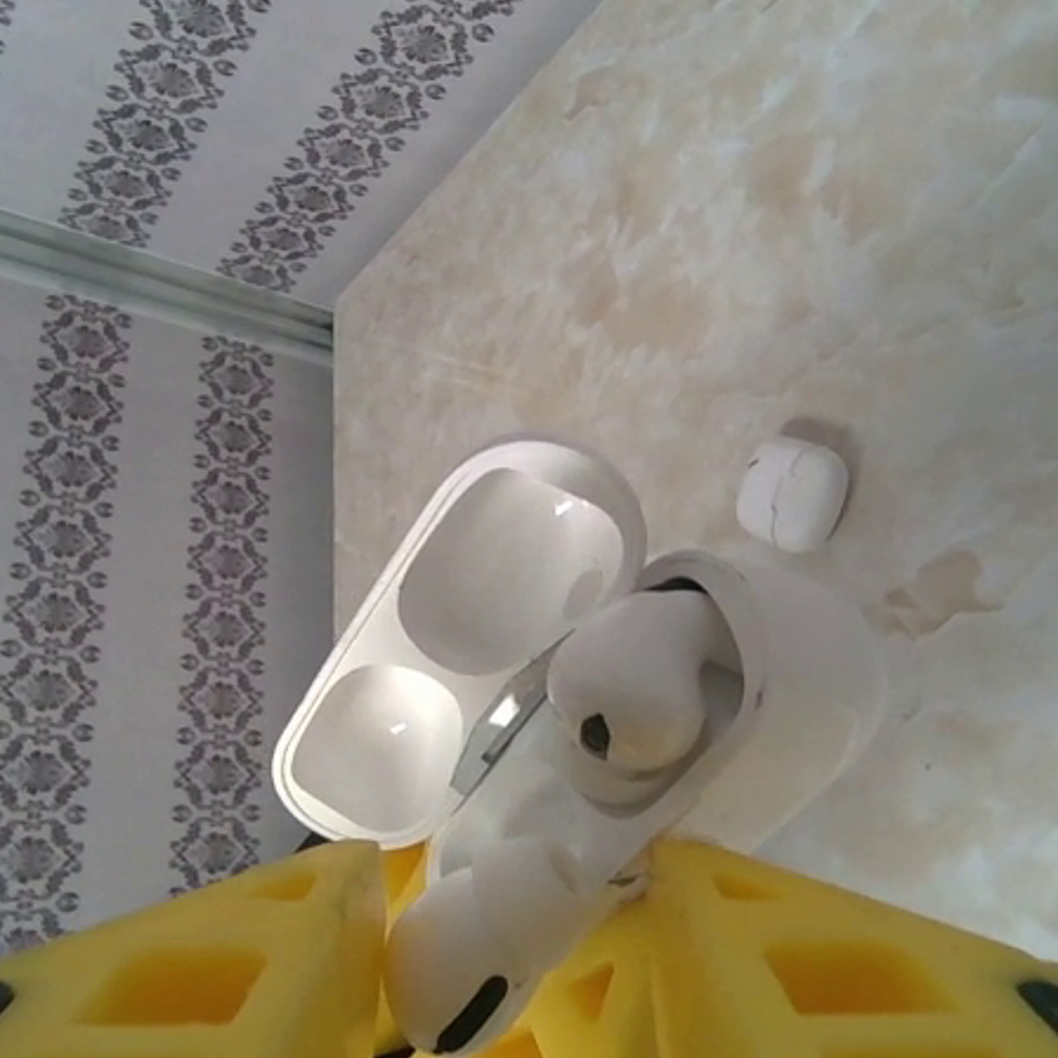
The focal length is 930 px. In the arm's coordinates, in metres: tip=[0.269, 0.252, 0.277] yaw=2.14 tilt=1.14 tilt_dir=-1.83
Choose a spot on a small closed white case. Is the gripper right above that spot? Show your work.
Small closed white case: at (794, 490)
Where the gripper would land: (516, 885)
Gap right in the image ~ -0.148 m, after correcting for the viewing angle (in raw pixels, the point is right of the landing spot)
Gap up in the image ~ 0.131 m
Image right, in the arm's axes = (cos(yaw), sin(yaw)) = (cos(2.14), sin(2.14)) = (-0.539, 0.842)
Image up, in the arm's axes = (-sin(yaw), cos(yaw)) = (-0.842, -0.539)
Move = gap right * image right + gap up * image up = -0.148 * (-0.539, 0.842) + 0.131 * (-0.842, -0.539) = (-0.031, -0.195) m
Target = tip + move = (0.269, 0.252) + (-0.031, -0.195) = (0.238, 0.057) m
Distance to move = sqrt((-0.031)**2 + (-0.195)**2) = 0.197 m
Lined up (within 0.02 m)? 0.197 >= 0.02, so no
